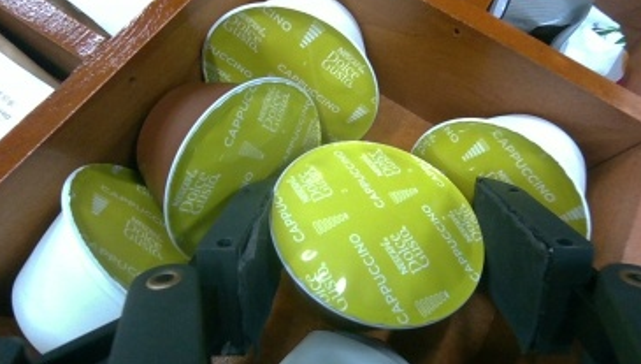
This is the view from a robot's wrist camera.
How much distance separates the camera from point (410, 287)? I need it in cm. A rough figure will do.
7

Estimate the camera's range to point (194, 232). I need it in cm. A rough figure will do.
8

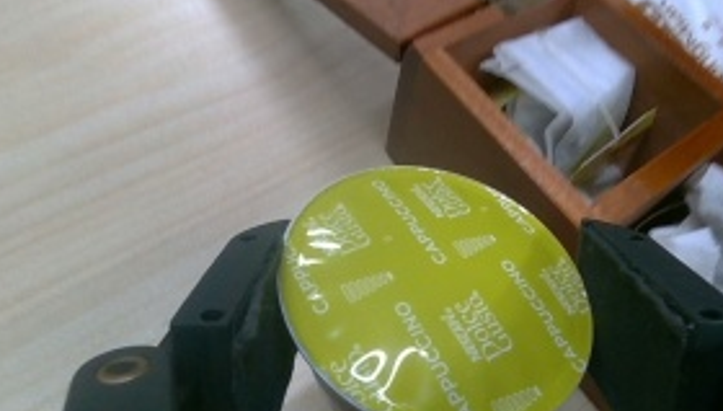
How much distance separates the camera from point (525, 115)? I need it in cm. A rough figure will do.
16

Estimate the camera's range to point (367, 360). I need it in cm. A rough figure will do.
8

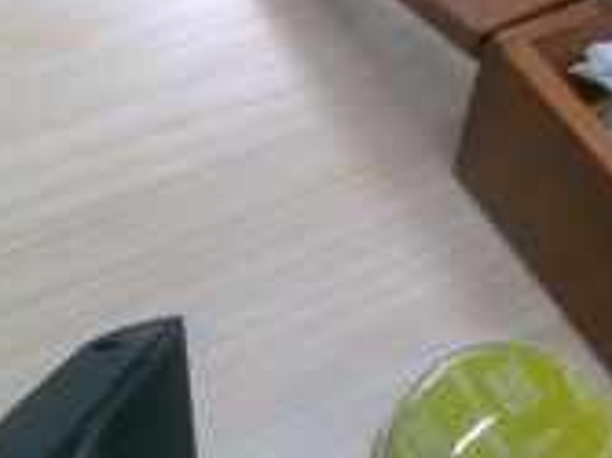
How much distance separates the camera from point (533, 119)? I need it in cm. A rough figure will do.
18

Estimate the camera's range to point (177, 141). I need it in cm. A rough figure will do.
23

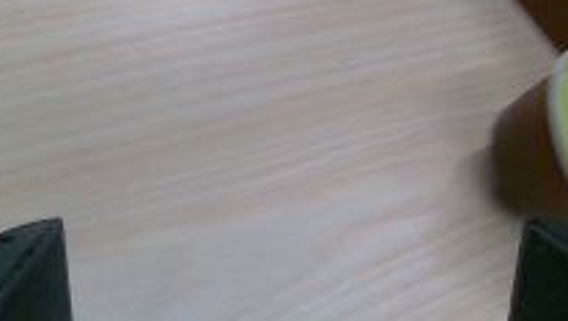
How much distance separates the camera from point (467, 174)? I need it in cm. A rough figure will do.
20

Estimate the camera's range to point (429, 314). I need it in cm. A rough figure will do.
17

